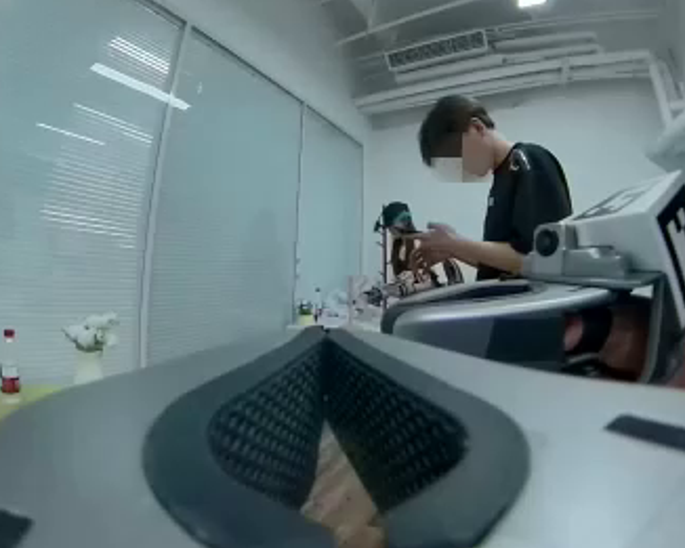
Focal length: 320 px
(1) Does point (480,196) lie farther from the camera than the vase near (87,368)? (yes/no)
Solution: Yes
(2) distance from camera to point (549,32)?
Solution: 207.7 cm
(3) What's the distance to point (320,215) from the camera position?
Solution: 252.2 cm
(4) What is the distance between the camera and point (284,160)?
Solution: 206.2 cm
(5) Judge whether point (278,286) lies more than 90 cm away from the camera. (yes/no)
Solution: Yes
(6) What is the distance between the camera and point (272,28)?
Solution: 175.1 cm
